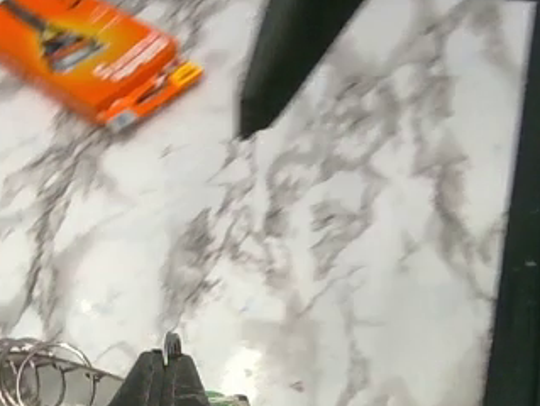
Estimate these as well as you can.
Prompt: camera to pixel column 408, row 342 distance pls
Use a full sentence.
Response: Pixel column 408, row 342 is at a depth of 42.7 cm.

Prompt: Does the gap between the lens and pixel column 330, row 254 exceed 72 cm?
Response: no

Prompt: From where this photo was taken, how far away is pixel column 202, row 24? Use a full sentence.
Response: The camera sees pixel column 202, row 24 at a depth of 62.7 cm.

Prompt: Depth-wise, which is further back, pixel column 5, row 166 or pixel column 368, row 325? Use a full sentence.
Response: Between pixel column 368, row 325 and pixel column 5, row 166, the one that lies farther from the camera is pixel column 5, row 166.

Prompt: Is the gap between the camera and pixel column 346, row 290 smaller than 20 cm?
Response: no

